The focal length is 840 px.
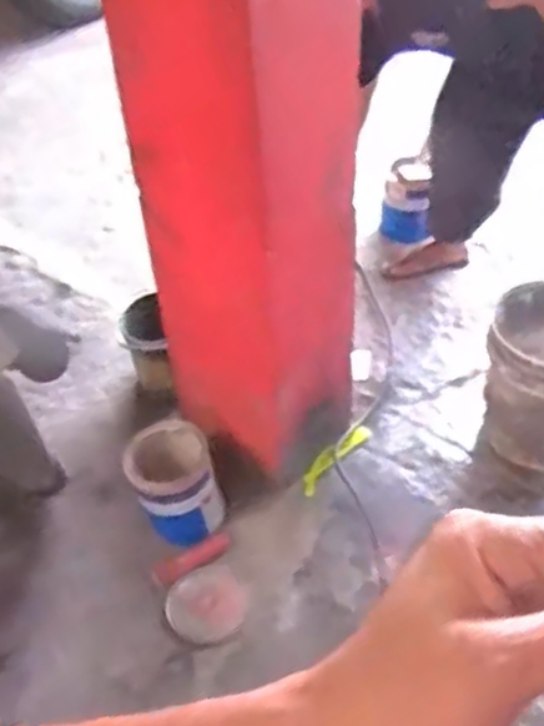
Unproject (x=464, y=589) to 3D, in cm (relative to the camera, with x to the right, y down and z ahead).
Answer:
(6.6, 7.8, 29.4)

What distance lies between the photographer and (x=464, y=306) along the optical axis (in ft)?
7.25

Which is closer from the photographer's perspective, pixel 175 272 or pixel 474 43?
pixel 175 272

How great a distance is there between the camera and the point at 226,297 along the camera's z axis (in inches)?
63.73

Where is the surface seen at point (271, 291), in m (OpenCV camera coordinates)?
(-0.002, -0.138, 1.605)

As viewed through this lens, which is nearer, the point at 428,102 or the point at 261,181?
the point at 261,181

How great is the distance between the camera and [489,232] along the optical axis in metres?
2.15

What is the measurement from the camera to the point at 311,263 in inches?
62.26

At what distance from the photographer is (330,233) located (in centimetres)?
155.1

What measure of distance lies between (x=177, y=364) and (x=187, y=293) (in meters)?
0.17

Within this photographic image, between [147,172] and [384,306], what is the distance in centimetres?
92.6

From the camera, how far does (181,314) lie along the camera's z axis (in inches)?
65.36

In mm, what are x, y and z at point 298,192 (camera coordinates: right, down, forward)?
(47, -300, 1475)

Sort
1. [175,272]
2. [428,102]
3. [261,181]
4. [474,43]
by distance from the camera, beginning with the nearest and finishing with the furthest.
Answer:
[261,181] → [175,272] → [474,43] → [428,102]

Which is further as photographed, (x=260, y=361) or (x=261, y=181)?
(x=260, y=361)

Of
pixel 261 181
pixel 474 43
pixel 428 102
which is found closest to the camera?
pixel 261 181

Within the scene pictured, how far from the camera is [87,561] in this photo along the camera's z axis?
1.63m

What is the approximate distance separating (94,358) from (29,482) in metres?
0.53

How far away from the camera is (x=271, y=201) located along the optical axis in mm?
1468

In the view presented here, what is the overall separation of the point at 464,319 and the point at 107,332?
0.89m

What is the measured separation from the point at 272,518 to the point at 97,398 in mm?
536

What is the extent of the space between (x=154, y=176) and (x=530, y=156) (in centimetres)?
97.8

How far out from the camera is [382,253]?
2263 mm
